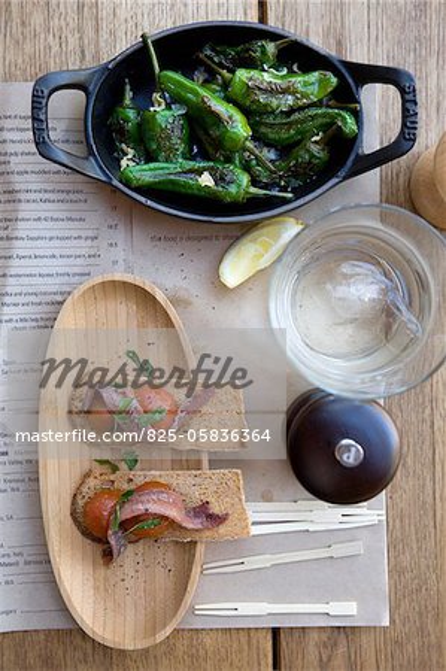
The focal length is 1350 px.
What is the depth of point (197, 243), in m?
0.727
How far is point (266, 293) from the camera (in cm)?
72.7
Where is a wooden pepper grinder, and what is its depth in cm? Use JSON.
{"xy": [340, 446], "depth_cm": 67.7}
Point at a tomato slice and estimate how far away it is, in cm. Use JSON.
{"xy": [148, 516], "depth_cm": 69.7}
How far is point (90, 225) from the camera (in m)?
0.727
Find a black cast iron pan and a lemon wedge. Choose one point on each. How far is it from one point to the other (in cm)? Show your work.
Black cast iron pan: at (187, 63), depth ≈ 72.0 cm
Lemon wedge: at (257, 249), depth ≈ 71.7 cm
Gap in the image plane ≈ 10.6 cm
Depth gap = 72.0 − 71.7 = 0.3 cm
Straight-line distance = √(gap in the image plane² + depth gap²) = √(10.6² + 0.3²) = 10.6 cm
